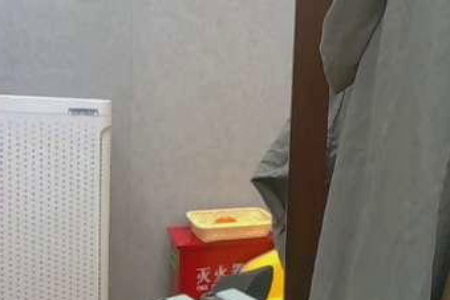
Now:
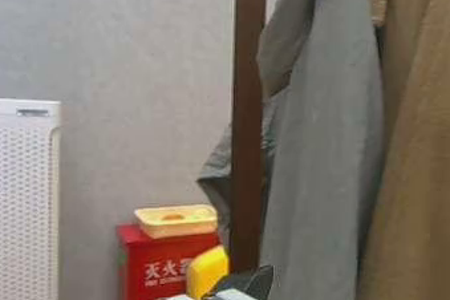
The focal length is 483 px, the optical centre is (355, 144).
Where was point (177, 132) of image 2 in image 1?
[229, 132]
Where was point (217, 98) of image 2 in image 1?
[269, 98]
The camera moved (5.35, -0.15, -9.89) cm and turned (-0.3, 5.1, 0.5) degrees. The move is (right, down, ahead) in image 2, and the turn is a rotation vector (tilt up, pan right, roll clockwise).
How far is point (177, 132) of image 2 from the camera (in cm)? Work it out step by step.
In image 1: (229, 132)
Lens distortion: small
Corrected for the turn = (229, 132) rotated by (0.3, -5.1, -0.5) degrees = (182, 130)
Parallax in x = 182 - 177 = 5 px, too small to triangulate
Depth by eye ≈ 167.6 cm
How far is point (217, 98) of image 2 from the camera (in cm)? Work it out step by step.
In image 1: (269, 98)
Lens distortion: small
Corrected for the turn = (269, 98) rotated by (0.3, -5.1, -0.5) degrees = (223, 95)
Parallax in x = 223 - 217 = 6 px, too small to triangulate
Depth by eye ≈ 170.7 cm
